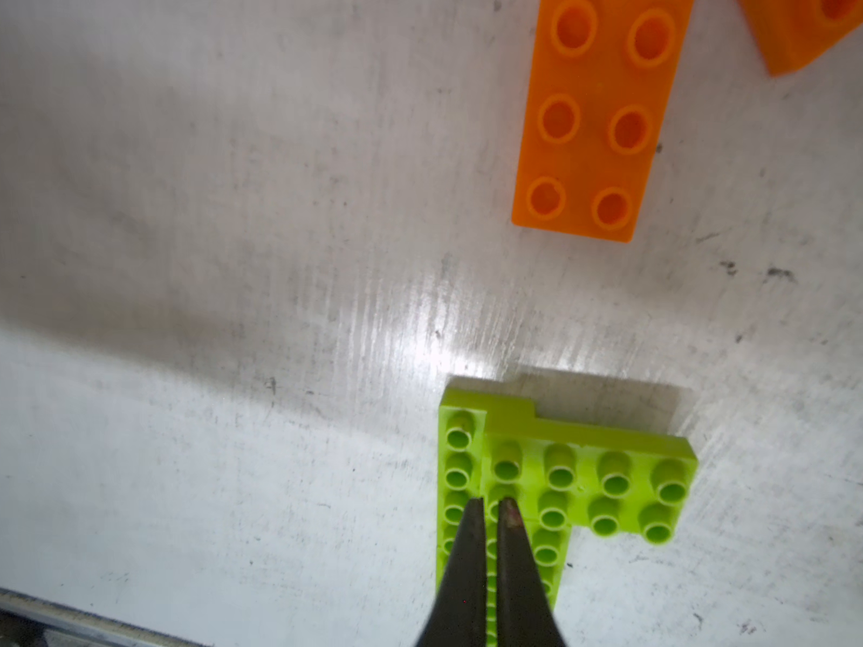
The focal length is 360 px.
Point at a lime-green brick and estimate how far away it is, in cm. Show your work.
Pixel: (608, 479)
Edges: (438, 483), (675, 526)
Size in pixels = √((675 − 438)² + (526 − 483)²) = 241 px
Physical size ≈ 7.8 cm
Distance from the camera = focal length × physical size / size in pixels = 360 × 7.8 / 241 = 11.7 cm
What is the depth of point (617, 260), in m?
0.111
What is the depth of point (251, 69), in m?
0.099
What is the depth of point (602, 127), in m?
0.087
